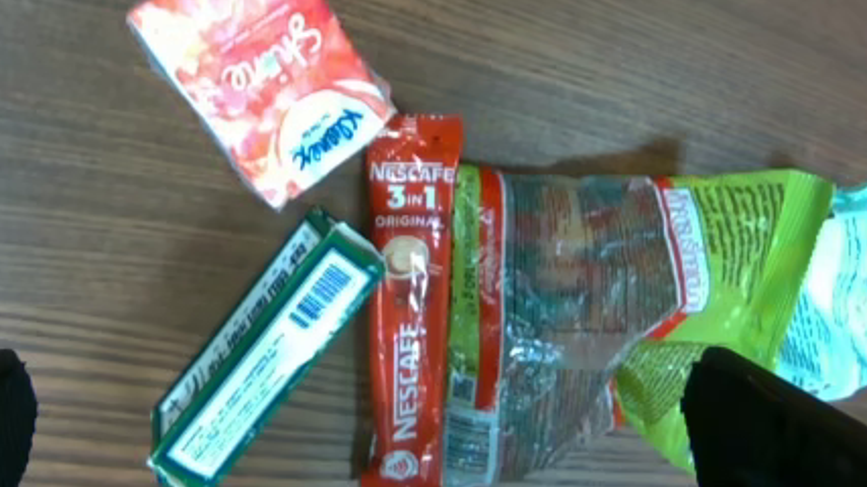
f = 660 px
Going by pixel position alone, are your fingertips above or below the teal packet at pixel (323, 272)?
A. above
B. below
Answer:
B
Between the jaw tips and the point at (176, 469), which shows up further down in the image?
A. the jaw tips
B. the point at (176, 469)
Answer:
B
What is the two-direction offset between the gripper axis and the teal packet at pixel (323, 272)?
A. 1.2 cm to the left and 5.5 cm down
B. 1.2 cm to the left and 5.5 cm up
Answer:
A
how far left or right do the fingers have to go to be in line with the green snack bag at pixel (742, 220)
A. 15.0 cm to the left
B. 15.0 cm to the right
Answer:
B
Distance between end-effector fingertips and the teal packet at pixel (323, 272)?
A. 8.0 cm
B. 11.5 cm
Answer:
B
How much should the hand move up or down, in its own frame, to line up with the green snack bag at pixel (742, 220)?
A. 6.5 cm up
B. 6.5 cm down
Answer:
B
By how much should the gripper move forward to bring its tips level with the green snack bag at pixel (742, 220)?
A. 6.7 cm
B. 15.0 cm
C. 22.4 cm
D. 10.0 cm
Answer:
B
